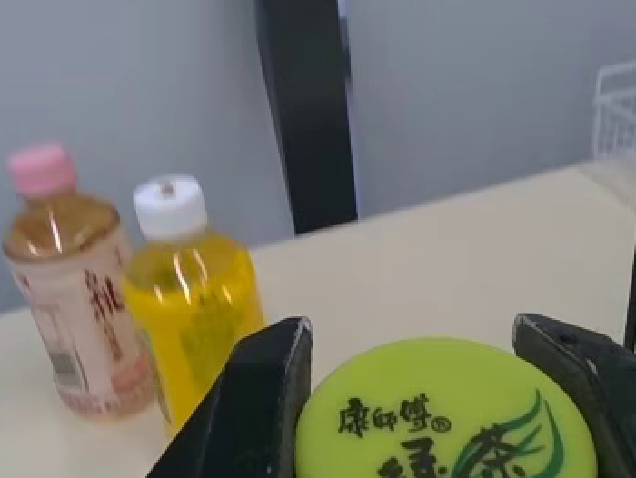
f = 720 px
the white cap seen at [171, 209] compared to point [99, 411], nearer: white cap seen at [171, 209]
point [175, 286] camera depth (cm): 31.0
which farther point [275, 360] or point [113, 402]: point [113, 402]
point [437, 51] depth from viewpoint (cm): 71.2
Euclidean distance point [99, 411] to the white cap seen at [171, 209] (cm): 16.2
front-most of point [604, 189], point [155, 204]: point [155, 204]
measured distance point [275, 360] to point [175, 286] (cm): 23.7
